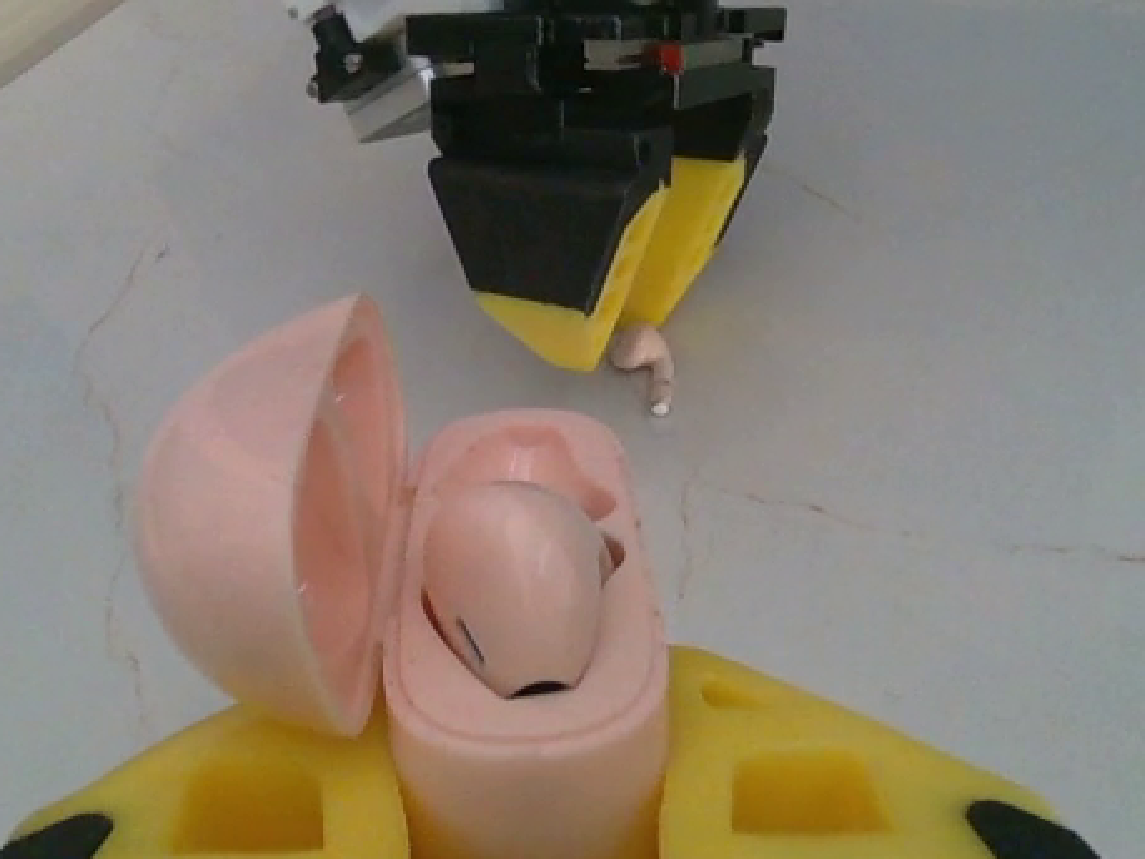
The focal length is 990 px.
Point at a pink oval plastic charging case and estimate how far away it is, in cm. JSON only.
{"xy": [286, 514], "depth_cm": 6.2}
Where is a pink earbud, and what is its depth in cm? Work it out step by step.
Position in the image: (514, 559)
Endpoints: (517, 482), (517, 694)
Apparent span = 694 - 482 = 212 px
Actual span ≈ 1.4 cm
Distance from the camera = focal length * actual span / apparent span = 990 * 1.4 / 212 = 6.5 cm
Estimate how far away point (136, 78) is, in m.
0.538
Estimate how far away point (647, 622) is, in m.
0.071
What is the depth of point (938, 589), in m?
0.237
